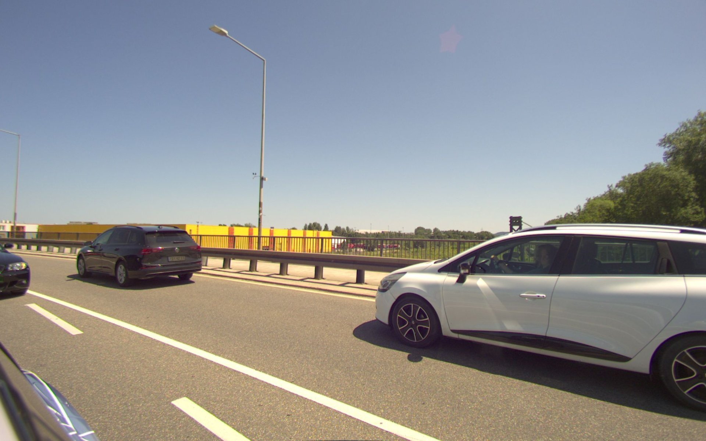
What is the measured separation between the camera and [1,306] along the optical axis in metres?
6.85

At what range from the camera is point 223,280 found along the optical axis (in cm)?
980

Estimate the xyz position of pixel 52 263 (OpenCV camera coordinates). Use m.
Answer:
(-12.15, 1.76, 15.12)

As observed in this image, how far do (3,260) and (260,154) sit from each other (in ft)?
30.6

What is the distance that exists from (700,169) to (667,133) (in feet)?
34.1

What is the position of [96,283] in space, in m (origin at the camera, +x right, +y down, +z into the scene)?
(-6.66, 1.66, 9.73)

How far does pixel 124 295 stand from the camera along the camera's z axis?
7857mm

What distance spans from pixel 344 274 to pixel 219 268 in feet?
14.6

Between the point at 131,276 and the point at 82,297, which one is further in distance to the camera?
the point at 131,276

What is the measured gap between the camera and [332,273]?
10.8 metres

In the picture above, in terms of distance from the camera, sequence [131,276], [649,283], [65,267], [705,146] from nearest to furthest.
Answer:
[649,283] → [131,276] → [65,267] → [705,146]

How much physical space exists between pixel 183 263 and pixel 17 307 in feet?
9.61

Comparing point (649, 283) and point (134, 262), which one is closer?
point (649, 283)

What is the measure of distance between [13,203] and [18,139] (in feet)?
16.1

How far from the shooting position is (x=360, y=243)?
466 inches

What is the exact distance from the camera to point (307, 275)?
33.7 ft

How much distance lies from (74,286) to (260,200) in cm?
739

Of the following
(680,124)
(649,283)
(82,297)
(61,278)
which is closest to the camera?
(649,283)

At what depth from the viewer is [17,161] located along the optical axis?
28849 millimetres

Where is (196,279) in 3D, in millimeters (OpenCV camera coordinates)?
(-3925, 1531, 9523)

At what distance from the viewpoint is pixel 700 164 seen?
6581 centimetres

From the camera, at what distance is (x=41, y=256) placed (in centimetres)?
1833

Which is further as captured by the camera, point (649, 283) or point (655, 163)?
point (655, 163)
